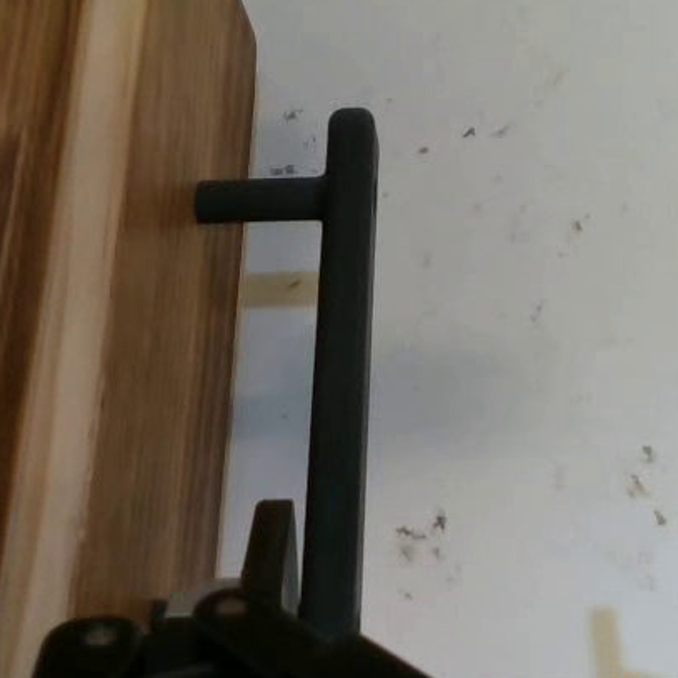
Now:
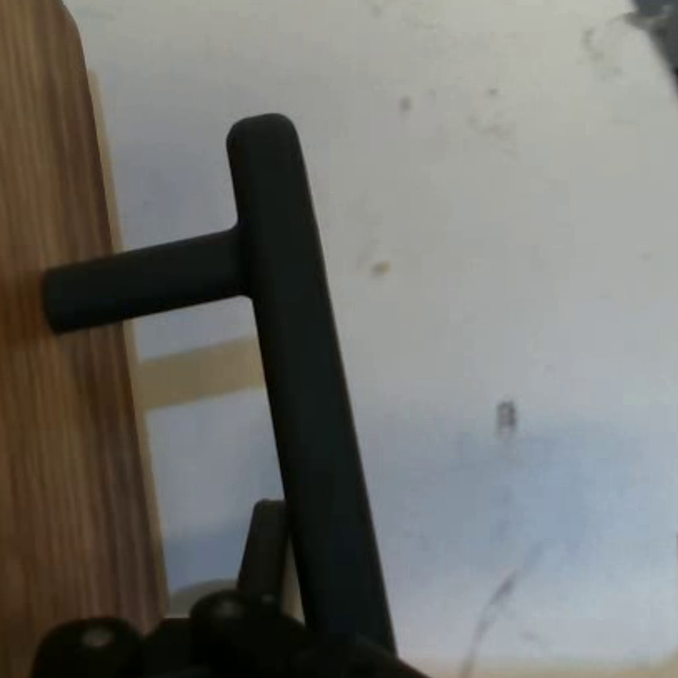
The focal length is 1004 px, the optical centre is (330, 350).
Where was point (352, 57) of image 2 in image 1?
out of view
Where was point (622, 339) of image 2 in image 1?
out of view
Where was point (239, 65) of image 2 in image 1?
out of view
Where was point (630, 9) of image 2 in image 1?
out of view
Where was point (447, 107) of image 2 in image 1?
out of view
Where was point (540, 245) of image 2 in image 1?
out of view
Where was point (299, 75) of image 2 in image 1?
out of view
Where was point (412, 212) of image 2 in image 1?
out of view
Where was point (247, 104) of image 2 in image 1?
out of view
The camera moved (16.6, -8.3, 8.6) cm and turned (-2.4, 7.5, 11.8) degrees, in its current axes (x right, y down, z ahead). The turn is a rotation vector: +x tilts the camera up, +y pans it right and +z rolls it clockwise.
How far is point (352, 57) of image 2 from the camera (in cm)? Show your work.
Same point in image 1: out of view, so can't triangulate
Estimated depth ≈ 28.3 cm
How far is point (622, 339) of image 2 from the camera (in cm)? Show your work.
Same point in image 1: out of view, so can't triangulate
Estimated depth ≈ 26.4 cm
